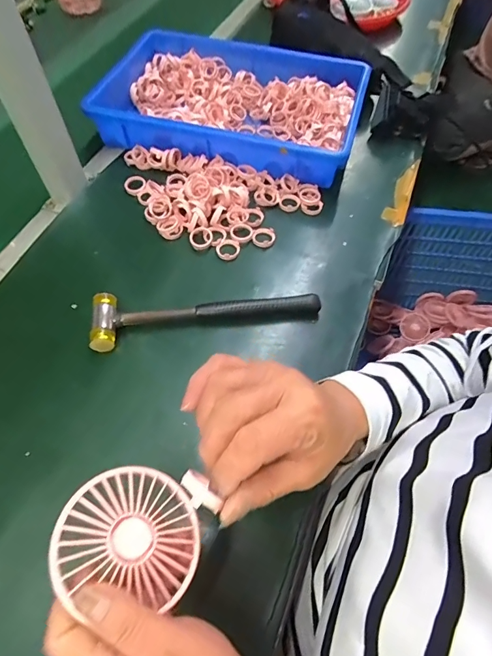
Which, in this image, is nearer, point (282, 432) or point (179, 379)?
point (282, 432)

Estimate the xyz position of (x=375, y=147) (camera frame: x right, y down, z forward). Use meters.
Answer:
(0.198, -0.276, 0.602)

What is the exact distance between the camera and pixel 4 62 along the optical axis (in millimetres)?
387

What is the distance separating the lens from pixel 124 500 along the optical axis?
25.3 centimetres

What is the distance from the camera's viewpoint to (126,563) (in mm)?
233

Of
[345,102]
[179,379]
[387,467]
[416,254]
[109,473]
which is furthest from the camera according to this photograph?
[416,254]

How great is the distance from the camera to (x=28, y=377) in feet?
1.319

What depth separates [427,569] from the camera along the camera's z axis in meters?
0.218

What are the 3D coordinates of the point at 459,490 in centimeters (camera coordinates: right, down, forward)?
(12.4, 9.4, 22.8)

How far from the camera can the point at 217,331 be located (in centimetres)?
41.1

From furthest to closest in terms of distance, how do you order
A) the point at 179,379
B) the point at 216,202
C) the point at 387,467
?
the point at 216,202 > the point at 179,379 > the point at 387,467

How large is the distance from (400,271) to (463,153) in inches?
26.52

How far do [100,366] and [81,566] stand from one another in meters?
0.219

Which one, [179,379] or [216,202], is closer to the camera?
[179,379]

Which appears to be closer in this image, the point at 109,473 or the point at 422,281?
the point at 109,473

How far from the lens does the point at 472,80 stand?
4.486ft

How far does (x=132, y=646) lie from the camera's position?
0.201 meters

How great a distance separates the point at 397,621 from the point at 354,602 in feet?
0.106

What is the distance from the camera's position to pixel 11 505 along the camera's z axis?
355 mm

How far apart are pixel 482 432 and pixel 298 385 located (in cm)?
12.4

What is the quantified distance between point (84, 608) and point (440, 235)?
1116 millimetres

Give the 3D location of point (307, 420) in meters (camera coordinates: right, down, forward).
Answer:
(0.033, 0.051, 0.214)

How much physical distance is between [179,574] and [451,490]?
172 mm
